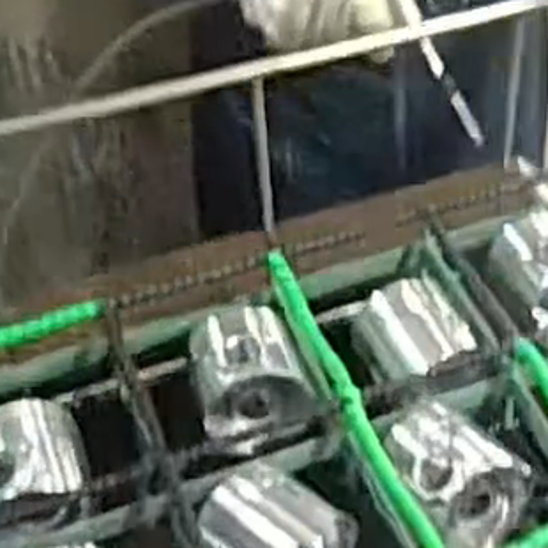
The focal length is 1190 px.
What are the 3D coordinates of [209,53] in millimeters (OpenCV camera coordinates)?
(-66, -232, 1285)

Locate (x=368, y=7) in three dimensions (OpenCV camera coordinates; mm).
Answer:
(74, -206, 929)

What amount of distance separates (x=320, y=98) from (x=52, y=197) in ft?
1.396

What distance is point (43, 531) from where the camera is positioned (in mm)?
801

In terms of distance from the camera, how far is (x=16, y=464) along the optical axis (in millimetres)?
813

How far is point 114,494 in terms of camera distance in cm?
82.6

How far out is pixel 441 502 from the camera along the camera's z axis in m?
0.768

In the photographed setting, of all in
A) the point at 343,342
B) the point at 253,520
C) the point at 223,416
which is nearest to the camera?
the point at 253,520

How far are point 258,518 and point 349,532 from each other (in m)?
0.060

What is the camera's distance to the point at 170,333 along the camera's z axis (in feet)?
2.957

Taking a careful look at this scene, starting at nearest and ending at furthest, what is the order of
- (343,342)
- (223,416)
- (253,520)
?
(253,520) → (223,416) → (343,342)

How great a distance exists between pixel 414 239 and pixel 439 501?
269 mm

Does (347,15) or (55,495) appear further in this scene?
(347,15)

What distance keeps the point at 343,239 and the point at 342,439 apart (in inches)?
7.91

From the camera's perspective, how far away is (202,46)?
128.3 centimetres

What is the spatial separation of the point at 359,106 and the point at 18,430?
0.517 meters

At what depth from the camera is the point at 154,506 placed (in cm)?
78.7

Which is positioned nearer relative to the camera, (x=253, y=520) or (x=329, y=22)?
(x=253, y=520)

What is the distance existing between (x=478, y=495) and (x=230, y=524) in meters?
0.183

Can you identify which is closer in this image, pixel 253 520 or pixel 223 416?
pixel 253 520

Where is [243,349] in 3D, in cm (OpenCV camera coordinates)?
(-2.2, 5.4, 86.7)

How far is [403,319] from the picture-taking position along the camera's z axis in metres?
0.891

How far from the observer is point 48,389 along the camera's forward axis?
0.916m
